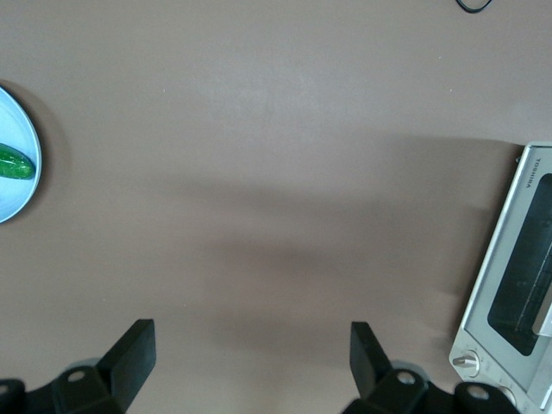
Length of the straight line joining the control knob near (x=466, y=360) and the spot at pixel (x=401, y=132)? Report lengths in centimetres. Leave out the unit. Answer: 35.5
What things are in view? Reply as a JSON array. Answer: ["blue plate", "green vegetable", "silver toaster oven", "black gripper fingers", "dark cable", "tabletop"]
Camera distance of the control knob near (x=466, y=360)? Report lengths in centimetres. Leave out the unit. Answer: 49.2
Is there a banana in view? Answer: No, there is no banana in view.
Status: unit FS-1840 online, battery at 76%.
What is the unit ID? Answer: FS-1840
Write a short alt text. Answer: A robot's black gripper fingers over a plain tabletop, with a silver toaster oven at the right and a blue plate holding a green vegetable at the left.
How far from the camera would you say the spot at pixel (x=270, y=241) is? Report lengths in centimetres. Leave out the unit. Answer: 52.8
